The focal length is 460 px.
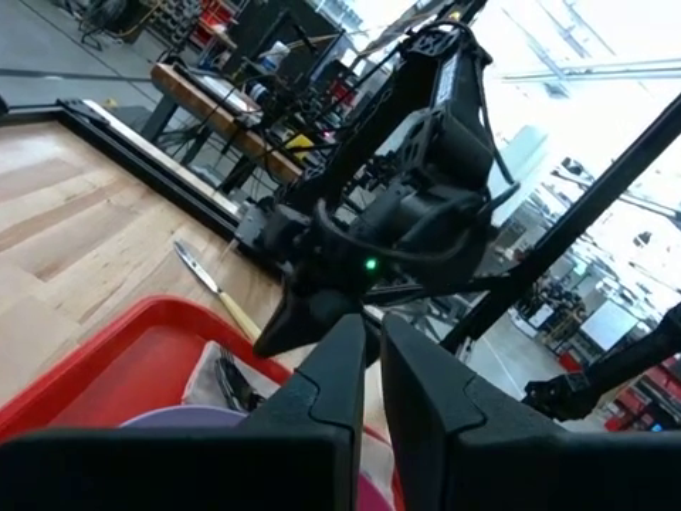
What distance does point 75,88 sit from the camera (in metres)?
3.322

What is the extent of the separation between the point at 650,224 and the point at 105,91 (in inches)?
205.53

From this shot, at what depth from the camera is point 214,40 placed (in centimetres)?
495.6

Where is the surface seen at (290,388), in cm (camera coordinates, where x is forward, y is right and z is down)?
(7.0, -0.8, 2.0)

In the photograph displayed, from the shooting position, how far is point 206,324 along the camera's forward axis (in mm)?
473

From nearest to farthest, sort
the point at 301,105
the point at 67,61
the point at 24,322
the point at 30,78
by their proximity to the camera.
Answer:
the point at 24,322, the point at 301,105, the point at 30,78, the point at 67,61

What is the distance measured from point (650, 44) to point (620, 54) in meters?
0.323

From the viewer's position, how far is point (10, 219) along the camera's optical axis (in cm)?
42.3

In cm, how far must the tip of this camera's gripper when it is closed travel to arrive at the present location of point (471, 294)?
77.5

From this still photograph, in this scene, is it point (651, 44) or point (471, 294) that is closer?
point (471, 294)

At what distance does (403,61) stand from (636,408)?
4172 mm

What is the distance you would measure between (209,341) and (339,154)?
326 millimetres

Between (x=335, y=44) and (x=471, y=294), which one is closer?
(x=471, y=294)

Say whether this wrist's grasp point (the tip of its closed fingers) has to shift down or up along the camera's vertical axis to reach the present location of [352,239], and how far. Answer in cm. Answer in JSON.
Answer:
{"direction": "up", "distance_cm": 3.4}

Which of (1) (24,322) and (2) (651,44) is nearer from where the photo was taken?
(1) (24,322)

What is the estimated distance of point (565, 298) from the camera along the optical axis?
16.224 feet

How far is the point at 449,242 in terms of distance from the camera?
34.1 centimetres

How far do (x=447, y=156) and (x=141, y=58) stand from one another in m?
5.730

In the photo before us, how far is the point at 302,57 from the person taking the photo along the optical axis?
3143mm

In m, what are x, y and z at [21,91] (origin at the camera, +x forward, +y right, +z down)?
(2.703, -1.907, -0.980)

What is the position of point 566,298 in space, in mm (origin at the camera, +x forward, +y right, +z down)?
(4938, 2427, 466)

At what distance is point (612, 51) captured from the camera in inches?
170.81

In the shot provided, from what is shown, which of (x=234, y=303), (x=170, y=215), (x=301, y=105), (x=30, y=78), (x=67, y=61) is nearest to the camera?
(x=234, y=303)

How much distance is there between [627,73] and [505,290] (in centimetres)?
454.5

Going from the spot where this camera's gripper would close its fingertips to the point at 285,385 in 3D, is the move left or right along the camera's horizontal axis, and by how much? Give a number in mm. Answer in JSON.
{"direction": "left", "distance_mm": 17}

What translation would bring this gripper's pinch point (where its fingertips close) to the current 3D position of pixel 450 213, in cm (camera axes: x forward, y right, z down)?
(22.4, 7.1, -5.0)

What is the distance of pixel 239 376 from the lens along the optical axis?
1.485ft
